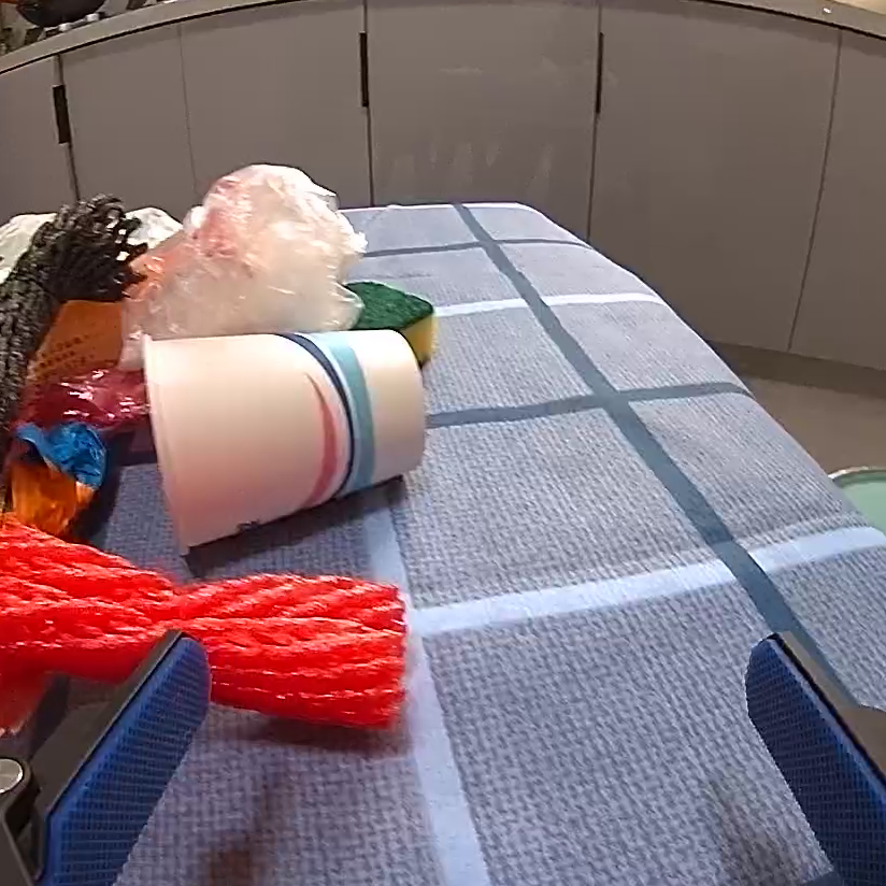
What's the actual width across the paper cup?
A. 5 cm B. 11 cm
A

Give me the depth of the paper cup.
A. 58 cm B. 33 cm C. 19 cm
C

